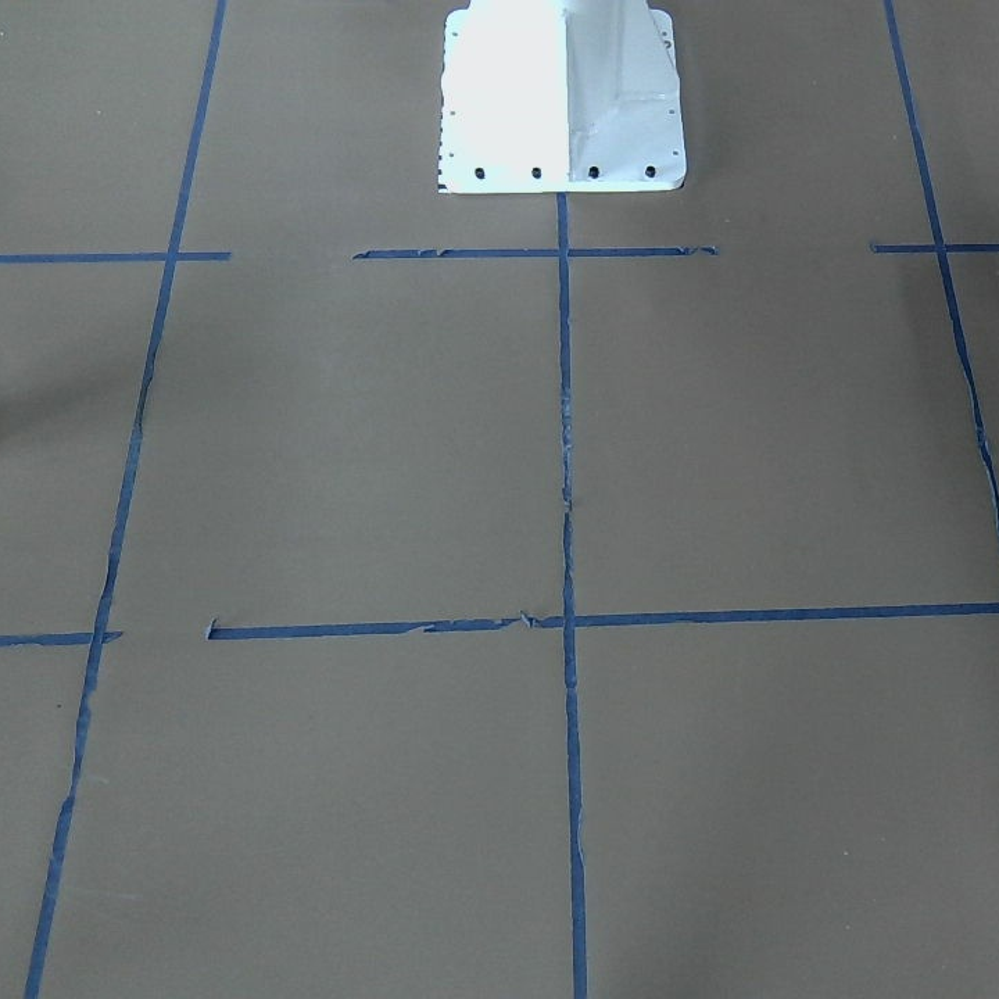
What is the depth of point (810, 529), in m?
0.883
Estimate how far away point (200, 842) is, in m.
0.753
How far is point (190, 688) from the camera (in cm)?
80.1
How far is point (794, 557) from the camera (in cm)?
87.1
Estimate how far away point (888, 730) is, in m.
0.810
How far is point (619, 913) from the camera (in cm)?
74.4
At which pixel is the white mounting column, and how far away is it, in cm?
(539, 96), 99.7 cm
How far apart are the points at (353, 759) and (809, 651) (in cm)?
39.5
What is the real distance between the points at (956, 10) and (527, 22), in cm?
58.2
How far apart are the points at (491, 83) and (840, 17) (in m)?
0.441
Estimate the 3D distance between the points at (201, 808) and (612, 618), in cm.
36.1
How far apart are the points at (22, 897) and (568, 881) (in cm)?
41.3
